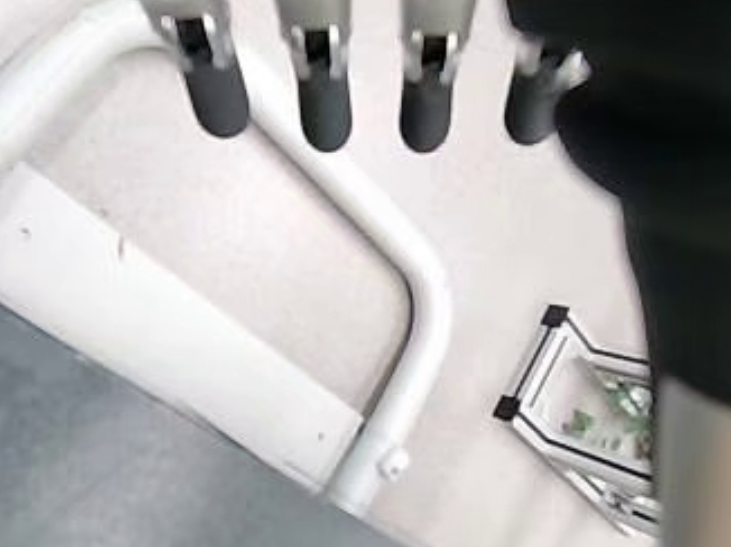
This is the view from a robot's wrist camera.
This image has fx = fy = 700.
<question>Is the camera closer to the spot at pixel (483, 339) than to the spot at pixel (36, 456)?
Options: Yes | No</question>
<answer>No</answer>
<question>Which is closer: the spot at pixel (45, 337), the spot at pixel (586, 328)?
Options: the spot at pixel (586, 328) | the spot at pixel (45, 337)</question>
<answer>the spot at pixel (45, 337)</answer>
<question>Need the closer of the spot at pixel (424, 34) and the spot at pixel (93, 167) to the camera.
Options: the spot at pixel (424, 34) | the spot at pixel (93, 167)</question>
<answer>the spot at pixel (424, 34)</answer>
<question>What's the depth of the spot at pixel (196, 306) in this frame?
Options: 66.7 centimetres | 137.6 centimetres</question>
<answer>66.7 centimetres</answer>
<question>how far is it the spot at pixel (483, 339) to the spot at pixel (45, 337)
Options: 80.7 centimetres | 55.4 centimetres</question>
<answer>80.7 centimetres</answer>
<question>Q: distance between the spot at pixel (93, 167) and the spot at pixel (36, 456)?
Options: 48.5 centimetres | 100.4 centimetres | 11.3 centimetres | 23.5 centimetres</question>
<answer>48.5 centimetres</answer>
